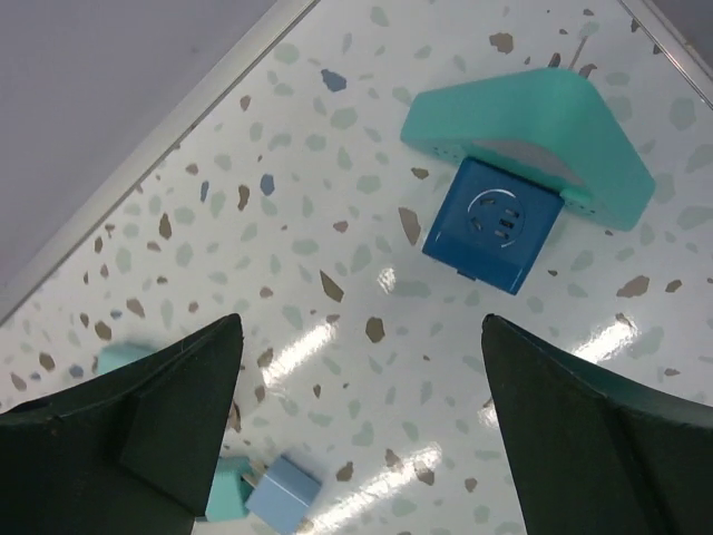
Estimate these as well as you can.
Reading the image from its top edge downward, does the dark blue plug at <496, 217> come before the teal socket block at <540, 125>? no
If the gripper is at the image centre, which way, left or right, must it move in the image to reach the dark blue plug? right
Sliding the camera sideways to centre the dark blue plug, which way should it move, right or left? right
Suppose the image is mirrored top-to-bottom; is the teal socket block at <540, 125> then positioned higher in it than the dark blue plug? no
